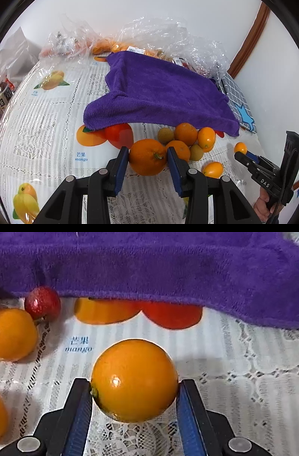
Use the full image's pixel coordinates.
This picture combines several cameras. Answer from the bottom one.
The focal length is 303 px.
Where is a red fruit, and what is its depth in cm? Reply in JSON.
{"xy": [42, 302], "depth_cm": 17.9}
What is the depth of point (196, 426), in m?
0.084
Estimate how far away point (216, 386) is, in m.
0.149
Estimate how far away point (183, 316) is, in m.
0.183
